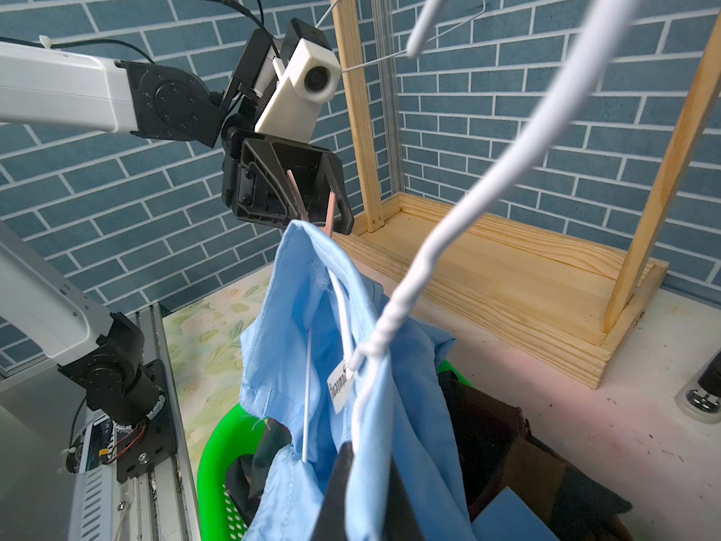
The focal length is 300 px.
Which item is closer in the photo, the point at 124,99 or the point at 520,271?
the point at 124,99

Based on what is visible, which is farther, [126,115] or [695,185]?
[695,185]

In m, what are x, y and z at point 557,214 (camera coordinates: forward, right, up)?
(0.624, 0.398, 0.105)

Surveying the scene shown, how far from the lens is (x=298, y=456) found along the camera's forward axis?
187 mm

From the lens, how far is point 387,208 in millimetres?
804

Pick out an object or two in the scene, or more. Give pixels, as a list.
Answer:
- shirt [295,329]

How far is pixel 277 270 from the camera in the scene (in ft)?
0.529

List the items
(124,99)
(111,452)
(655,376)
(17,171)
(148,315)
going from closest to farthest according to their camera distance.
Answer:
(124,99) < (655,376) < (111,452) < (17,171) < (148,315)

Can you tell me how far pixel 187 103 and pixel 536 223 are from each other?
66.3cm

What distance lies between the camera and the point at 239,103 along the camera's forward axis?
30.0 centimetres

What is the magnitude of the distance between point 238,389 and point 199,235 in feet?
1.272

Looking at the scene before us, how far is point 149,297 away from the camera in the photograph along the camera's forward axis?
2.259ft

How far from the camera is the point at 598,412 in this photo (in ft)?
1.186

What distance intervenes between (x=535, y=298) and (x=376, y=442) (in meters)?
0.528

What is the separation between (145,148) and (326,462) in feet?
2.172

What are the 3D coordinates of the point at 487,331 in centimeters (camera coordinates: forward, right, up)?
(48.1, 20.0, -9.0)

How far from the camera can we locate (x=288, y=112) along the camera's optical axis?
26.6 centimetres

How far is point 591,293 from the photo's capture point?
0.506 m
